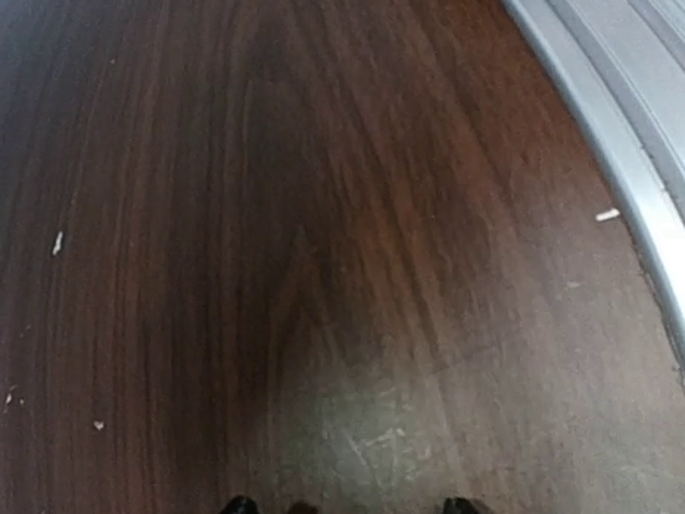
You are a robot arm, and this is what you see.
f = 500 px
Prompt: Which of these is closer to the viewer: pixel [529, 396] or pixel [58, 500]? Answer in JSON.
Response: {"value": "pixel [529, 396]"}

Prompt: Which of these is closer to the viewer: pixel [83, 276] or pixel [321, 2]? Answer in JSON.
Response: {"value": "pixel [83, 276]"}

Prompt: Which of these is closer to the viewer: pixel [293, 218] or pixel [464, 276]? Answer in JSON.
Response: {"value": "pixel [464, 276]"}

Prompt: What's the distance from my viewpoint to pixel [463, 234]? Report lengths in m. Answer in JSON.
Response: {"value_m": 0.122}

